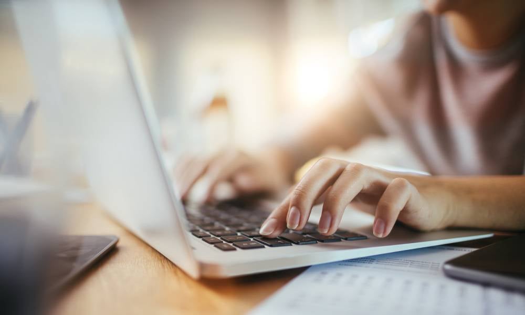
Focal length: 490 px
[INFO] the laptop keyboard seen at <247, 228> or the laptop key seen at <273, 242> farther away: The laptop keyboard
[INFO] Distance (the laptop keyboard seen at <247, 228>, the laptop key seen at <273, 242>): 68 mm
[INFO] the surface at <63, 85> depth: 334 mm
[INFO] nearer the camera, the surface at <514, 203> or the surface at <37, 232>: The surface at <37, 232>
